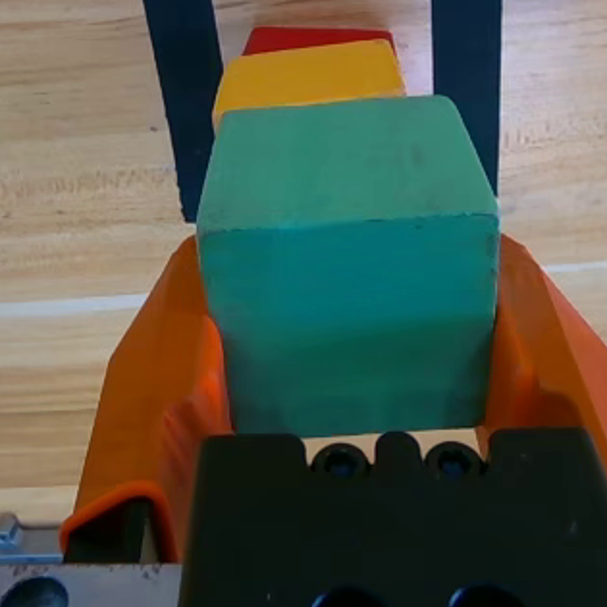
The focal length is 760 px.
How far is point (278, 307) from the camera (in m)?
0.111
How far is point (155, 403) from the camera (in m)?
0.097
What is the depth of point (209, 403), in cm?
10.1
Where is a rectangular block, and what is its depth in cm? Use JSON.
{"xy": [349, 214], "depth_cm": 10.5}
